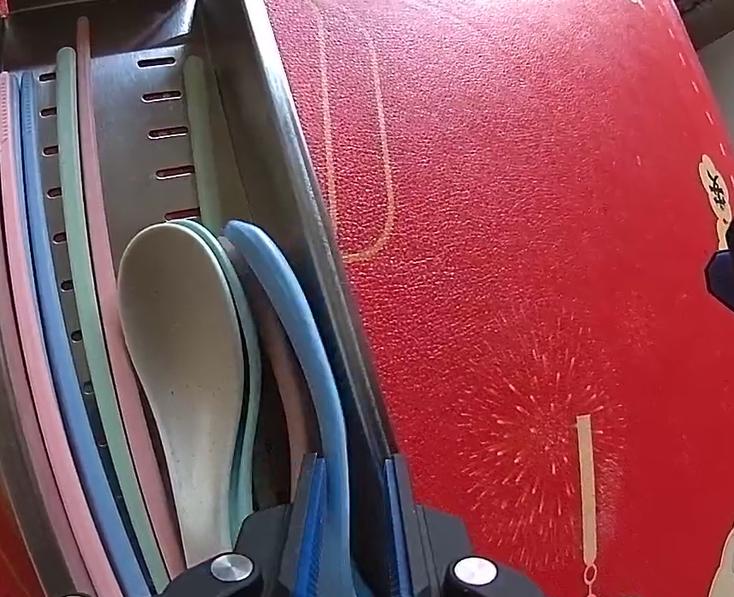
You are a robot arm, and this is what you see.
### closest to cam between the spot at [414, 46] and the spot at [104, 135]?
spot at [104, 135]

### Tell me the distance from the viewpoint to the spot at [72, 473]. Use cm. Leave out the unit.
12.3

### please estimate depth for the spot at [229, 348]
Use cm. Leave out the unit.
13.3

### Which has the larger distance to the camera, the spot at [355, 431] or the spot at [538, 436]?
spot at [538, 436]

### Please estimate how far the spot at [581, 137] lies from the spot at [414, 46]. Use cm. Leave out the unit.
11.1

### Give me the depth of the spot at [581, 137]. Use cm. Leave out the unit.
27.4

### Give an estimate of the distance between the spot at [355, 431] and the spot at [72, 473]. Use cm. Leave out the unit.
8.0

